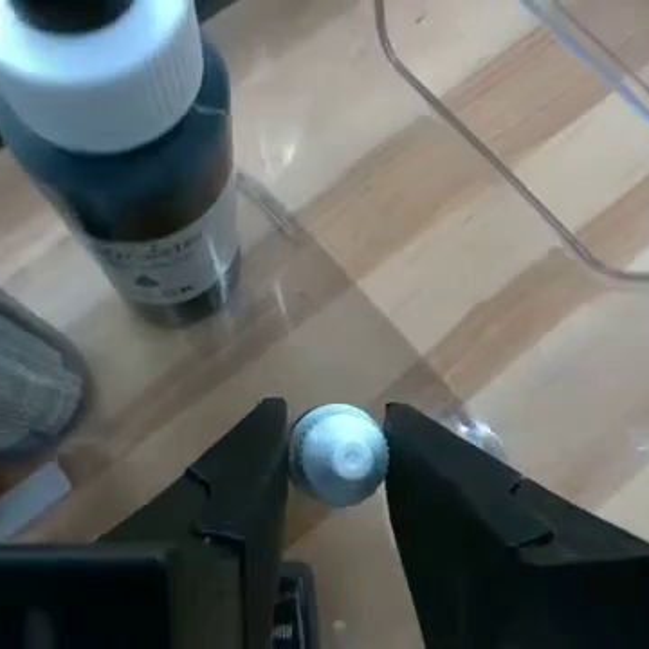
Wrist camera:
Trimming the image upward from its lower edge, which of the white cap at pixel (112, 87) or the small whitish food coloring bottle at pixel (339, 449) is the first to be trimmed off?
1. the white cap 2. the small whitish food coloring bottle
2
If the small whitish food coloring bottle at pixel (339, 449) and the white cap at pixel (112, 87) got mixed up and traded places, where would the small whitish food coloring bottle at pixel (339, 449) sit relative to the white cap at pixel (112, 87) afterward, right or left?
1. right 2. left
2
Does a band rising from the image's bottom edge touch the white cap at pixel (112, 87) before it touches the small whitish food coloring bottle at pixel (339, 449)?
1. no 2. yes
1
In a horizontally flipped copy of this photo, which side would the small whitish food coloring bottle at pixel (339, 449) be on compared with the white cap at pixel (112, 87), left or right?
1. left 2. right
1
